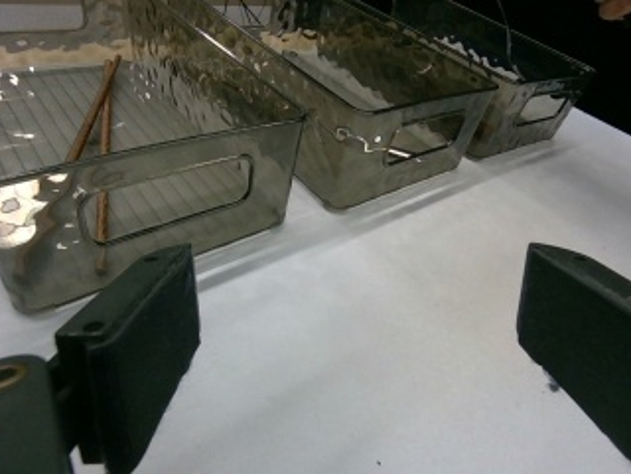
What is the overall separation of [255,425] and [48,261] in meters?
0.112

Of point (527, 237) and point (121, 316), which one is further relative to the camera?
point (527, 237)

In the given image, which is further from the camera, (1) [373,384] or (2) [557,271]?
(1) [373,384]

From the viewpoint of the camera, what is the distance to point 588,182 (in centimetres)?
40.8

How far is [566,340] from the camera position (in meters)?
0.082

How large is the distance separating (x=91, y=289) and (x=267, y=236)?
0.333 feet

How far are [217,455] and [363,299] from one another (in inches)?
4.42

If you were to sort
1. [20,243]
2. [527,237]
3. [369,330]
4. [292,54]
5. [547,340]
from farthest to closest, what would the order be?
[292,54]
[527,237]
[369,330]
[20,243]
[547,340]

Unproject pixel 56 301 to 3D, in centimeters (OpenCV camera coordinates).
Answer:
(-11.9, 2.9, 19.8)

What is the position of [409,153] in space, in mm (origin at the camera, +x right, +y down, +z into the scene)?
(80, -71, 363)

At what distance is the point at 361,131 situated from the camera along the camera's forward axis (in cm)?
25.4

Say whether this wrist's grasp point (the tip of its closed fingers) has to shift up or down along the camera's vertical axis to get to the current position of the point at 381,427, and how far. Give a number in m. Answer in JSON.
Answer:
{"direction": "down", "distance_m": 0.077}

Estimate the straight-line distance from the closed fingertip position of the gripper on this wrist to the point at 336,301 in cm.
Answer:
12.9

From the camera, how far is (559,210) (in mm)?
359

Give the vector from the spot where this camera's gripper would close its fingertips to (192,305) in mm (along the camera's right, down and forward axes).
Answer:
(-39, 7, -18)

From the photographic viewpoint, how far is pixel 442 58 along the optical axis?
0.358 meters

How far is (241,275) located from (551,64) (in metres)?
0.403

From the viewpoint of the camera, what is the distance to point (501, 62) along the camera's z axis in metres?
0.480

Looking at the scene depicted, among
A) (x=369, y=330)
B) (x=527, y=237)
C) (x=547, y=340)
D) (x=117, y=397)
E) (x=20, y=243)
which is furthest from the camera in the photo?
(x=527, y=237)

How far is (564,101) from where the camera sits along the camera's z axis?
1.373 ft

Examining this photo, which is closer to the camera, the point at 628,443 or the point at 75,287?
the point at 628,443

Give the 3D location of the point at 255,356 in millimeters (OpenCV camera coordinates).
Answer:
(-28, 57, 204)

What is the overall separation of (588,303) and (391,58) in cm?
37.8

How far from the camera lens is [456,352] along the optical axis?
228mm

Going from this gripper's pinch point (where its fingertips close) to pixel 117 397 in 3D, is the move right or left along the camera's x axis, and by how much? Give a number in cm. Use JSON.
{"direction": "left", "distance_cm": 4.2}

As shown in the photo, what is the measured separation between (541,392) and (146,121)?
1.052 feet

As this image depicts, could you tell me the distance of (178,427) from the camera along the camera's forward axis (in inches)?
6.82
